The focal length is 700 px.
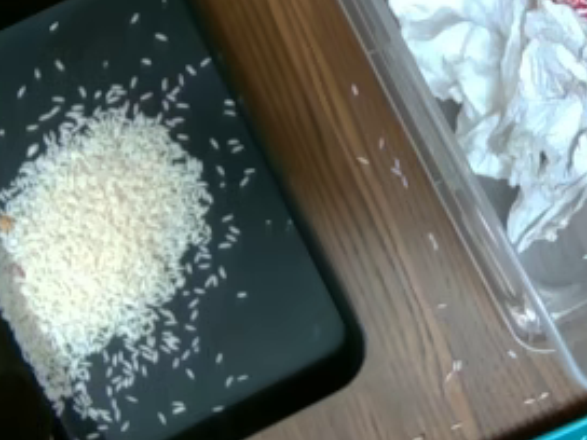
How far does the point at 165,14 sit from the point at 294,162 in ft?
0.37

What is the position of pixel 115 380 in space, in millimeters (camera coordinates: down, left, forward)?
(89, 98, 417)

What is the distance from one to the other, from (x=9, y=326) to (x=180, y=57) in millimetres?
177

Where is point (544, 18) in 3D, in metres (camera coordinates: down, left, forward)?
(-0.110, -0.137, 0.363)

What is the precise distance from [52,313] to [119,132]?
4.23 inches

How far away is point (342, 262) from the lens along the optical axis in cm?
41.2

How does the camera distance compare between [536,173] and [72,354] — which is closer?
[536,173]

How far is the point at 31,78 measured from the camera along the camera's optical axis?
411 millimetres

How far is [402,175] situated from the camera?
1.337ft

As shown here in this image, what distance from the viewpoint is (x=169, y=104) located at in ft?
1.34

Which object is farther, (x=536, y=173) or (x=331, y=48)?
(x=331, y=48)

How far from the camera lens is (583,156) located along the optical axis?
0.38 meters

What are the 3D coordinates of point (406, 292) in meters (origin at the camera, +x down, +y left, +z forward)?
(0.042, -0.067, 0.411)

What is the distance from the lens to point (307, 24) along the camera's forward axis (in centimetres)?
40.6

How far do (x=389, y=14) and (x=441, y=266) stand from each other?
152 millimetres

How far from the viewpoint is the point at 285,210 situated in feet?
1.34

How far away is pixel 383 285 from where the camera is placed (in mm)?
412

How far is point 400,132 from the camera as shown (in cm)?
40.7

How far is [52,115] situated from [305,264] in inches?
6.50

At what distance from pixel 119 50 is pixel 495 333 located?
272mm
